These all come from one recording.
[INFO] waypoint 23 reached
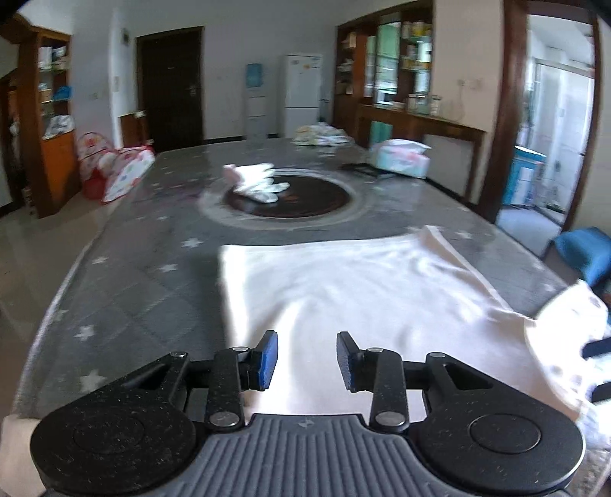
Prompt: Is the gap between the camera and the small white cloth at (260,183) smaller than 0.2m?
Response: no

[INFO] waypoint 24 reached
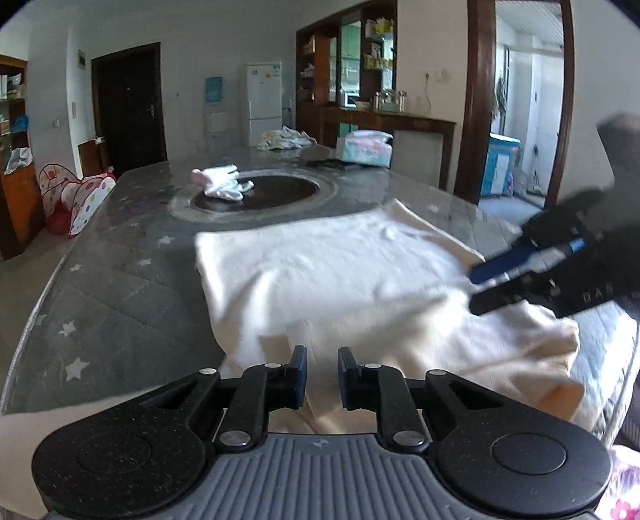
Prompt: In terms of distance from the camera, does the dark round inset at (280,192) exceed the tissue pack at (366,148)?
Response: no

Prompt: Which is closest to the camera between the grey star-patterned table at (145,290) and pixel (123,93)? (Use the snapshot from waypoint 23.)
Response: grey star-patterned table at (145,290)

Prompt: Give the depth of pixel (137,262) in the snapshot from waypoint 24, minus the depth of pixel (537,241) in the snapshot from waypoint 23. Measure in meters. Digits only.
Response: -1.60

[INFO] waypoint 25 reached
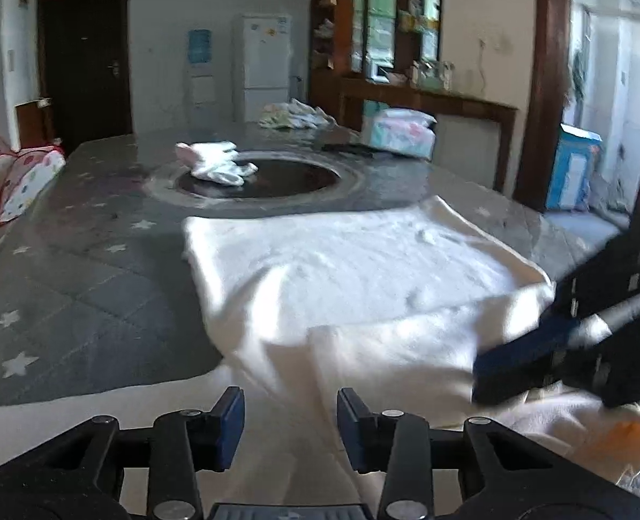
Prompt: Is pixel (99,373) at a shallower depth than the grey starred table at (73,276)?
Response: yes

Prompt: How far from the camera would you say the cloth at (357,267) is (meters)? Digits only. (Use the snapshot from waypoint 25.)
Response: 0.31

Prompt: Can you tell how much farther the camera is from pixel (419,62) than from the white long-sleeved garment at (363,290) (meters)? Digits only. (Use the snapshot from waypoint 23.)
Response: 2.00

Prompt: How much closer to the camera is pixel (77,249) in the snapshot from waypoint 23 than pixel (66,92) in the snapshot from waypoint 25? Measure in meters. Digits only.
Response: 1.89

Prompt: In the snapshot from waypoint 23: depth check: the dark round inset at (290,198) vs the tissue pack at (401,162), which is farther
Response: tissue pack

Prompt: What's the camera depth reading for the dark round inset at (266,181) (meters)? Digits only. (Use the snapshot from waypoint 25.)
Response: 0.55

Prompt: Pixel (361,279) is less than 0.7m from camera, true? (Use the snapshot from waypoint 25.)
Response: yes

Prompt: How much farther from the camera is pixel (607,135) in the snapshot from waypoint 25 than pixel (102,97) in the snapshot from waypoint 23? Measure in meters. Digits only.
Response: 0.79

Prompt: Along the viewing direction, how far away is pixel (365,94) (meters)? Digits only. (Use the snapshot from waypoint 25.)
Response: 2.15

